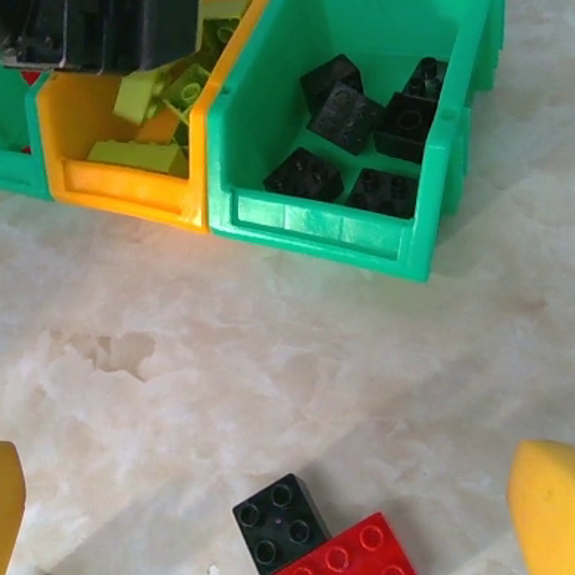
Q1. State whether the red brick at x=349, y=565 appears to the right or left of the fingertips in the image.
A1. Right

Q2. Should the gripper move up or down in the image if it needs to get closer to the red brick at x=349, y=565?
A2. Down

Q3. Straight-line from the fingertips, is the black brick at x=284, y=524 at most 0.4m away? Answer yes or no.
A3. Yes

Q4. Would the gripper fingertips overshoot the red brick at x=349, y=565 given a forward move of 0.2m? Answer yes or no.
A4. Yes

